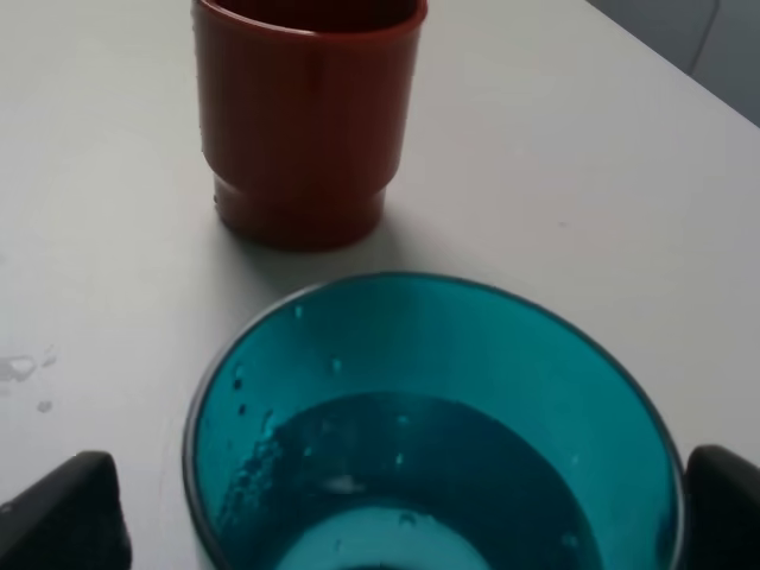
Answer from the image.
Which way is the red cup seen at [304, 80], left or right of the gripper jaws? left
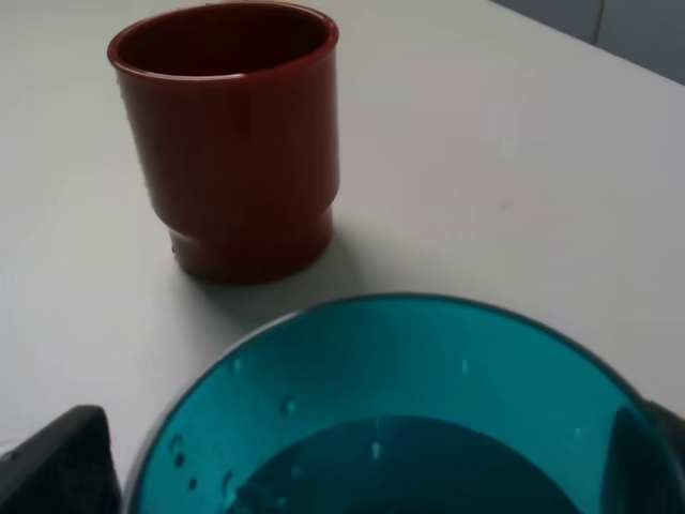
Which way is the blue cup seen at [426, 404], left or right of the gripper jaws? right
